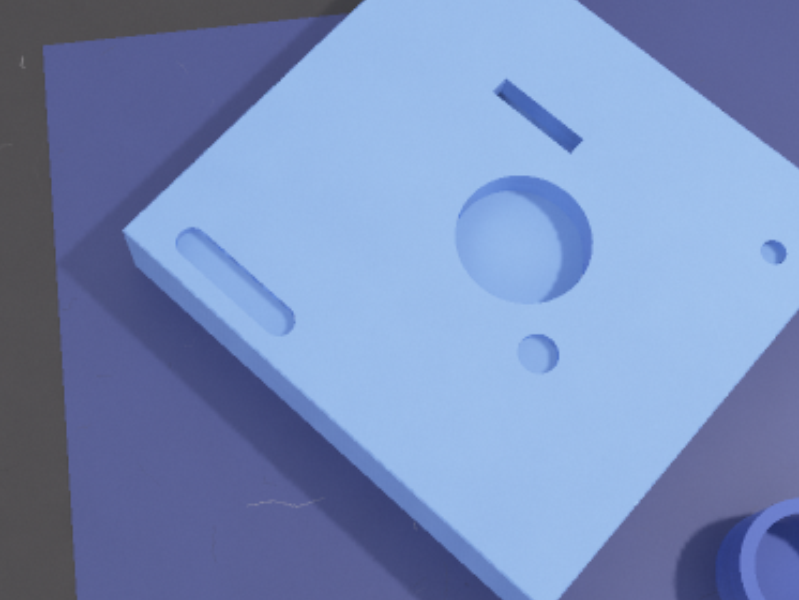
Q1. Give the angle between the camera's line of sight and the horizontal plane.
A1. 71 deg

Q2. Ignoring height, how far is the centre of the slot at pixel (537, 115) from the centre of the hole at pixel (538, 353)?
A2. 3 inches

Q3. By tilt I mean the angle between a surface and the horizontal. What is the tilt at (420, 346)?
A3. 0 deg

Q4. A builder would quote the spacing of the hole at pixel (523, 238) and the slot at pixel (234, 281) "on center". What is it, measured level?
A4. 3 inches

